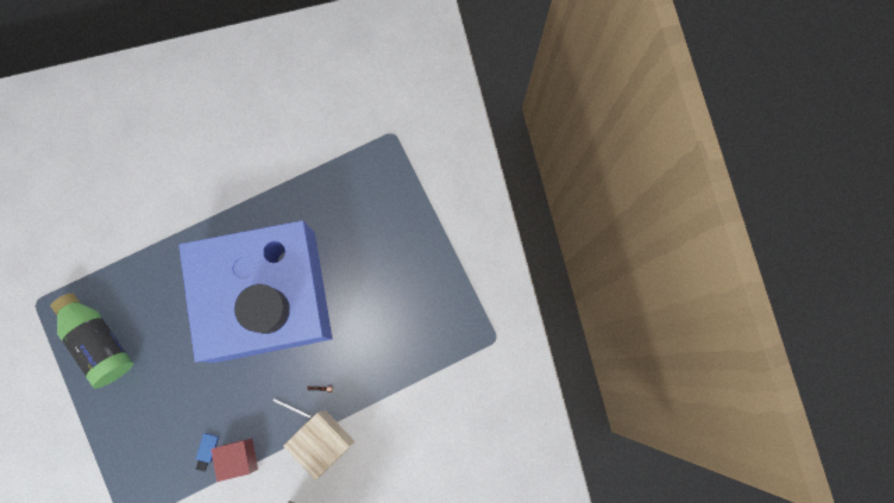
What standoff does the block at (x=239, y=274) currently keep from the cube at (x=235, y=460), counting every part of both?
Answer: Approx. 10.1 centimetres
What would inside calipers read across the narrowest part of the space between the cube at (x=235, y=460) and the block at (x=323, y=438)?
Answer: Approx. 4.9 centimetres
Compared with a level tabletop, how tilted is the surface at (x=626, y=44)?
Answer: Approx. 90 degrees
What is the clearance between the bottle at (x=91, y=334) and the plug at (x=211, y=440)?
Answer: Approx. 12.4 centimetres
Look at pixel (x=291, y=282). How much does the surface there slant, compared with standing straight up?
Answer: Approx. 90 degrees
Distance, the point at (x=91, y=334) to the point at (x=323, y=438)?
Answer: Approx. 30.9 centimetres
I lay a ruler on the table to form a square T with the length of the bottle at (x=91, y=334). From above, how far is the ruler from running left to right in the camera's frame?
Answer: Approx. 36 degrees
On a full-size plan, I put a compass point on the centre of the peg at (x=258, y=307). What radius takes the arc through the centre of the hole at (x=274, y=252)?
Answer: Approx. 7.0 centimetres
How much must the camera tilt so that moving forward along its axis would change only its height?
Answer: Approx. 9 degrees
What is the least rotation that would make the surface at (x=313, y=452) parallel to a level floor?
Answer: Approx. 0 degrees
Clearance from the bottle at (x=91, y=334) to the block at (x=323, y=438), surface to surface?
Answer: Approx. 22.0 centimetres
